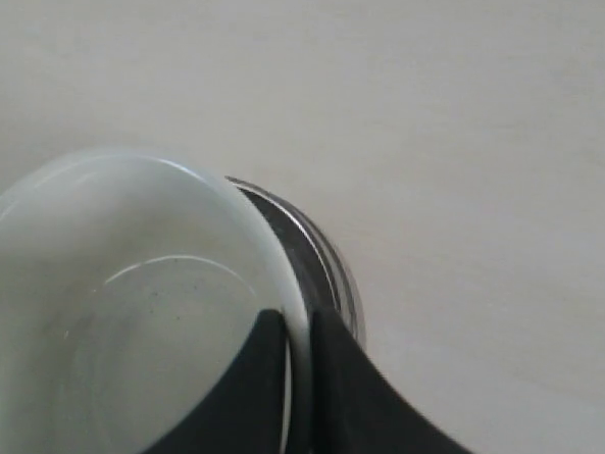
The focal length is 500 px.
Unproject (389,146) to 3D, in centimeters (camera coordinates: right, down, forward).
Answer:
(4.9, -4.6, 28.3)

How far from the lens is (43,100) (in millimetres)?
387

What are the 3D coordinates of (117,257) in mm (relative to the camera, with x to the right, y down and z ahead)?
(-57, 9, 155)

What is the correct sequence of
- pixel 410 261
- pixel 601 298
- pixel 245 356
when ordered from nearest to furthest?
pixel 245 356 < pixel 601 298 < pixel 410 261

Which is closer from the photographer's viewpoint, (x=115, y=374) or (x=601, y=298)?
(x=115, y=374)

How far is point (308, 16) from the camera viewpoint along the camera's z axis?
0.32m

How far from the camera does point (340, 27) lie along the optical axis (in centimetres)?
31.0

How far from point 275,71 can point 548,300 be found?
0.20 m

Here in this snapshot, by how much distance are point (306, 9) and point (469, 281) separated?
19.7 cm

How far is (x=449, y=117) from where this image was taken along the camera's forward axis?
27.4 centimetres

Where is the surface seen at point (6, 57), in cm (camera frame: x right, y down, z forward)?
(-24.3, -13.9, 41.1)

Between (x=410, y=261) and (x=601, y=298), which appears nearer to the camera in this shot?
(x=601, y=298)

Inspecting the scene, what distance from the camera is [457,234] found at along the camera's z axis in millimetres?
260

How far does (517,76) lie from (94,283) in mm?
230

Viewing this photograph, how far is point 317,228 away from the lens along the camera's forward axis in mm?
286

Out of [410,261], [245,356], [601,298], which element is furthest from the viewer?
[410,261]

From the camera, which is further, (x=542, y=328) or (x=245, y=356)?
(x=542, y=328)

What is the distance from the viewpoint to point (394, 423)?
0.07 meters

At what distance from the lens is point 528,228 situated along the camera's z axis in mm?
249

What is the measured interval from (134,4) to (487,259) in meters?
0.31

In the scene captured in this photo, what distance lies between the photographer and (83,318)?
15.7cm

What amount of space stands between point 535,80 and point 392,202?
0.317ft
